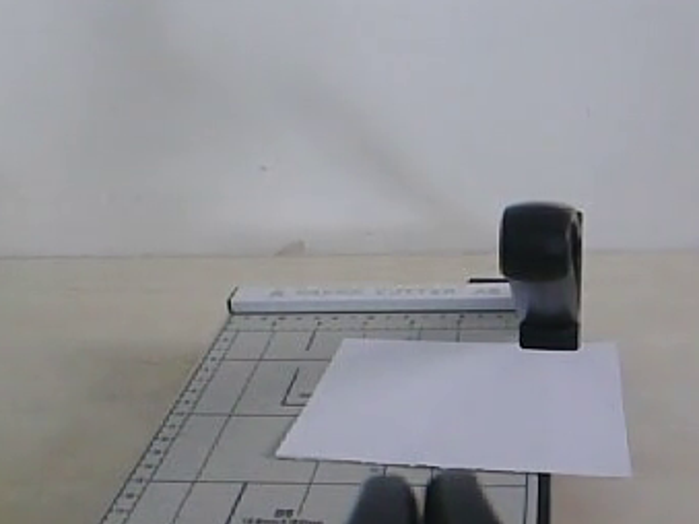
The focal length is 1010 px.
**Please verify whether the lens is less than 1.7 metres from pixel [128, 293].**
Yes.

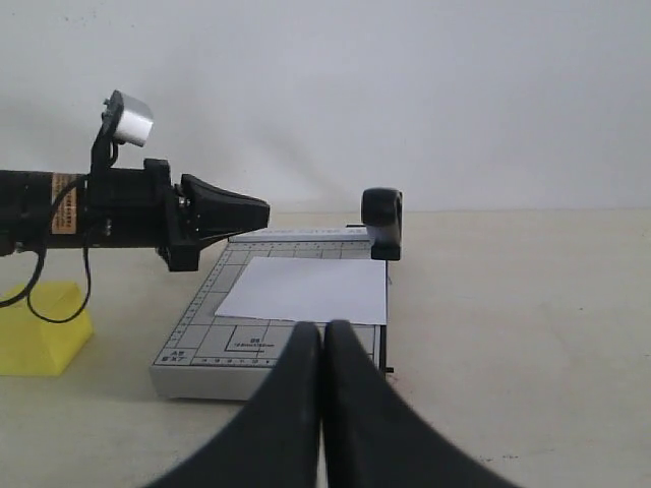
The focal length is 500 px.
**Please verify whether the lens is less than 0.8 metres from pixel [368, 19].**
Yes.

